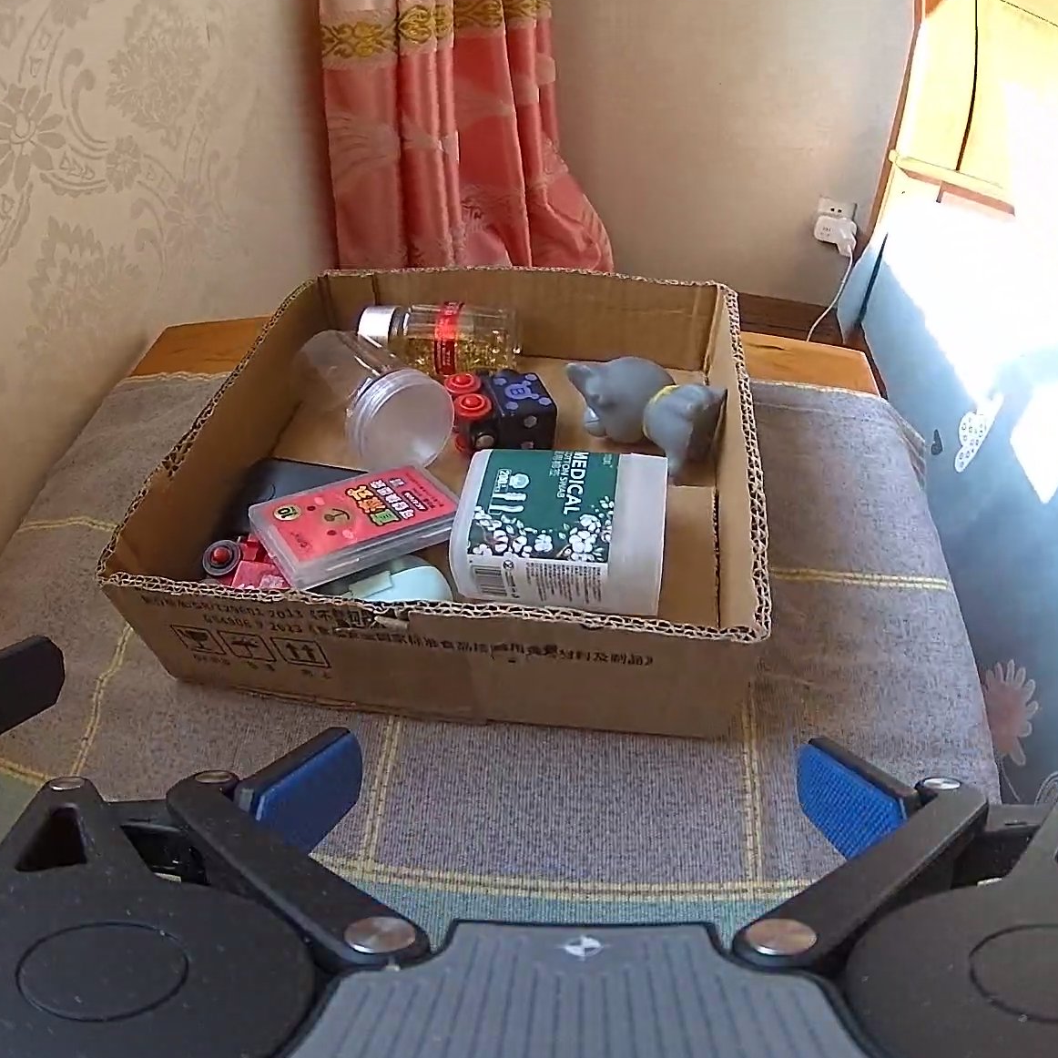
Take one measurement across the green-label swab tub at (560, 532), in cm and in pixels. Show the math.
True span ≈ 8.3 cm
Edge pixels: (453, 520), (665, 538)
Span in the image = √((665 - 453)² + (538 - 520)²) = 213 px
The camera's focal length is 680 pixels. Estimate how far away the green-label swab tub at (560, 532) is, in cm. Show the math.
Depth = focal length × true span / span in the image = 680 × 8.3 / 213 = 26.5 cm
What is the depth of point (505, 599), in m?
0.269
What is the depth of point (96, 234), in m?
0.366
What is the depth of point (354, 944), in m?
0.054
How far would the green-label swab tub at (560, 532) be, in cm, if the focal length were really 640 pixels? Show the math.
Depth = focal length × true span / span in the image = 640 × 8.3 / 213 = 24.9 cm
